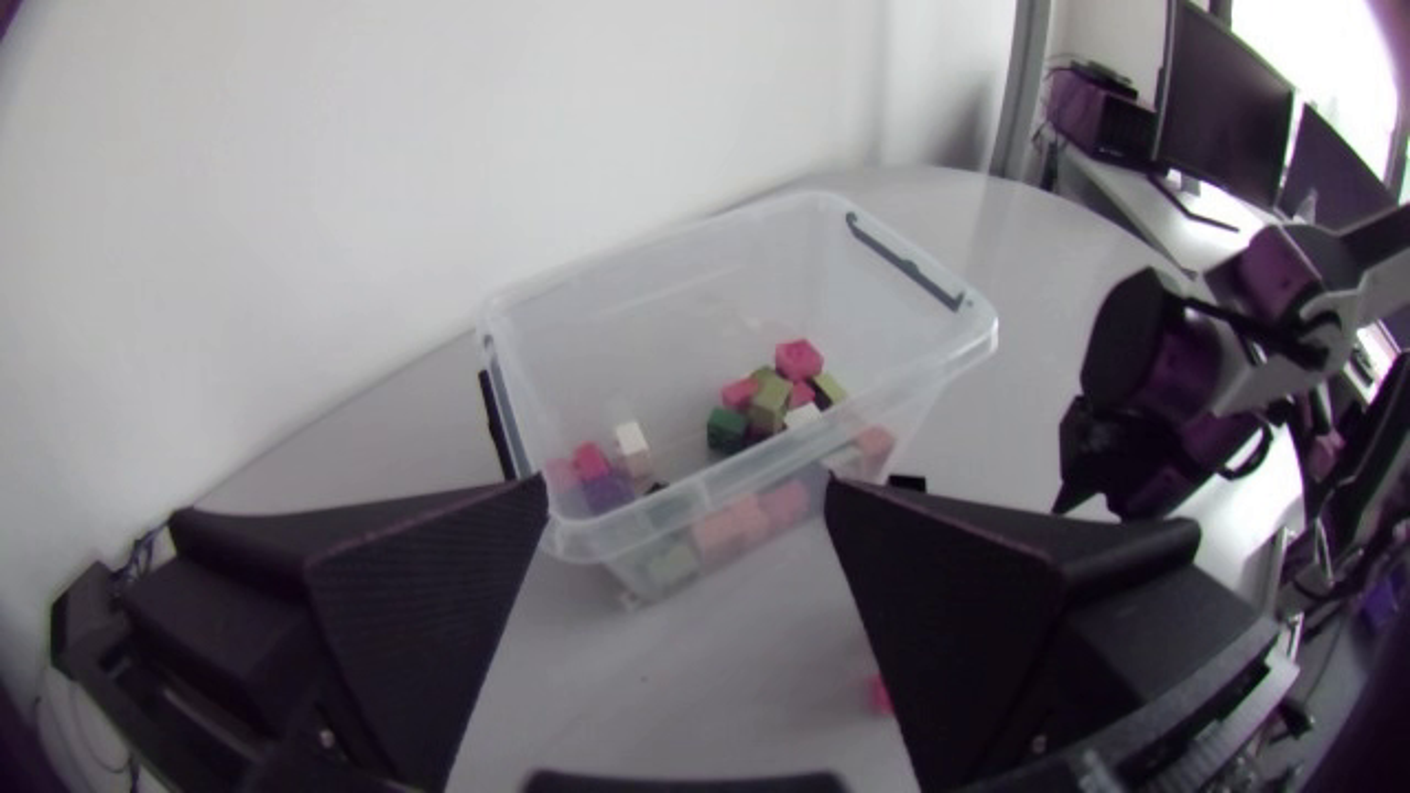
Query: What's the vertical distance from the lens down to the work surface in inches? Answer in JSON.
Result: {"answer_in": 14.0}
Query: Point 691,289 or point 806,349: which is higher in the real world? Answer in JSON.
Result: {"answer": "point 691,289"}
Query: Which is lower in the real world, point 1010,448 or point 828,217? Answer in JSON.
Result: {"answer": "point 1010,448"}
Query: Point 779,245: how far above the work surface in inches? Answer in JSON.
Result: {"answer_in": 5.7}
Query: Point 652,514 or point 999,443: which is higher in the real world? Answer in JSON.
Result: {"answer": "point 652,514"}
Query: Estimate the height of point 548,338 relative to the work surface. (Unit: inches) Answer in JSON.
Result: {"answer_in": 5.5}
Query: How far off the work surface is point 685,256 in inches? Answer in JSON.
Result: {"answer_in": 6.4}
